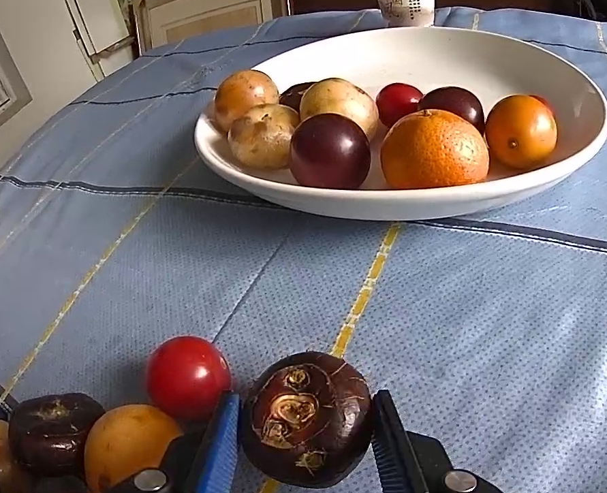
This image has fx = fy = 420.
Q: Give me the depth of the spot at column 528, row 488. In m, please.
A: 0.100 metres
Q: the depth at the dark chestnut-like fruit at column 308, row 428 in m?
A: 0.103 metres
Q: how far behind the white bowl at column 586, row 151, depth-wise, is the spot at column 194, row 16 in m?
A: 1.147 metres
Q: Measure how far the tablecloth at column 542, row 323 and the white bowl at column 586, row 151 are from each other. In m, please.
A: 0.082 metres
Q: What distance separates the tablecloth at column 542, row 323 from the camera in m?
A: 0.142 metres
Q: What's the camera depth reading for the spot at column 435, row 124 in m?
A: 0.164 metres
